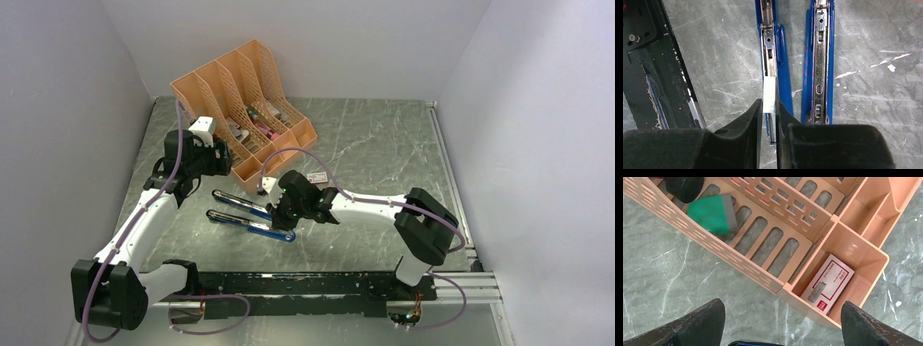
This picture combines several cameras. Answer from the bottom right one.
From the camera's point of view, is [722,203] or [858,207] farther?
[858,207]

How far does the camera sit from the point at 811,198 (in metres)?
0.34

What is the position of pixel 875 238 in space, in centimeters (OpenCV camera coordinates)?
(12.9, -2.9, 31.2)

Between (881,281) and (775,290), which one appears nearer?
(775,290)

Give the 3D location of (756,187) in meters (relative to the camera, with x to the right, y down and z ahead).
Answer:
(-0.018, -0.082, 0.289)

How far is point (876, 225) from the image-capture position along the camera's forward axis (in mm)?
319

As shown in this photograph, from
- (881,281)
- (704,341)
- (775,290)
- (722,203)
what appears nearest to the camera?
(704,341)

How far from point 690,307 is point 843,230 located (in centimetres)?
19.2

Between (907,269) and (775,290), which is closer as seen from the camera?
(775,290)

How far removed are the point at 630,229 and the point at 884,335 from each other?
313 mm

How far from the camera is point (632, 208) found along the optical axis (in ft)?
1.05

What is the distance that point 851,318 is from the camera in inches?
4.67

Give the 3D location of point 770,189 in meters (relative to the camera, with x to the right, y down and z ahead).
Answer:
(-0.002, -0.075, 0.271)

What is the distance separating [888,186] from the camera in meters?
0.27

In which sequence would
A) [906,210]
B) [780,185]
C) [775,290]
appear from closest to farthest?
[780,185] < [775,290] < [906,210]

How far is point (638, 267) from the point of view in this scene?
30.6cm

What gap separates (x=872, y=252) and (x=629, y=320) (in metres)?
0.27

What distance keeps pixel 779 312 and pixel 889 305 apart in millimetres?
143

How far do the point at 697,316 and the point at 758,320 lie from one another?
19.7 centimetres

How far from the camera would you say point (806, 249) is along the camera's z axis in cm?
32.0

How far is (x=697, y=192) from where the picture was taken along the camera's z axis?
30.9cm

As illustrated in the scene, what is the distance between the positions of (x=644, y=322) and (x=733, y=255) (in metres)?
0.14

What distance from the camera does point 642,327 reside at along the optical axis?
294 mm
